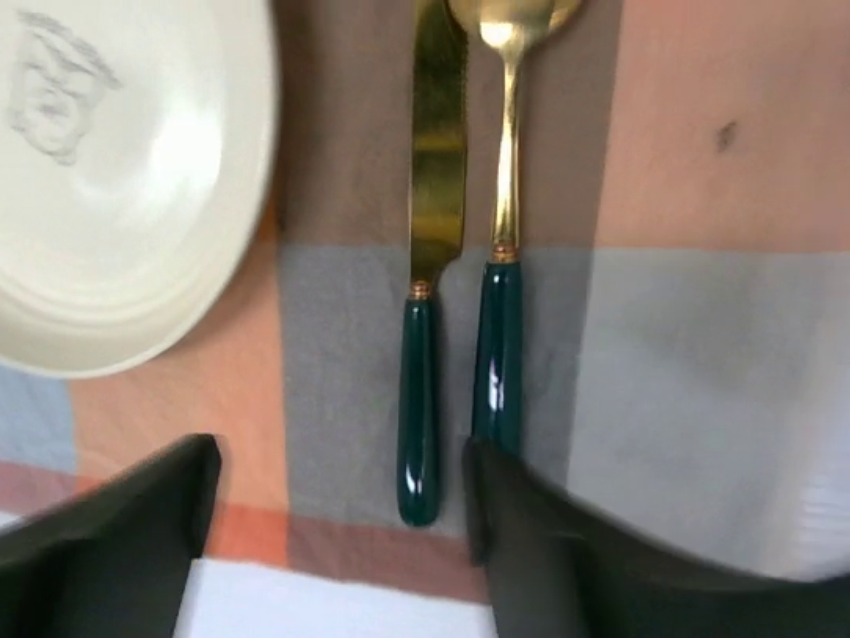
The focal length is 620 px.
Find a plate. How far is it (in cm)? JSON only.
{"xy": [60, 157], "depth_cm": 22.4}
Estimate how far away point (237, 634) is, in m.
0.275
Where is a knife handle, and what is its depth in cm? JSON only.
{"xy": [419, 493], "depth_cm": 20.9}
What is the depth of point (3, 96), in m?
0.224
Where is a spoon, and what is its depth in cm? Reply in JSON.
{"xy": [510, 27], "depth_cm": 16.3}
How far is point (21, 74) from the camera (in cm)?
21.9
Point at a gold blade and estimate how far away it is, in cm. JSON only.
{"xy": [436, 124], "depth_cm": 17.7}
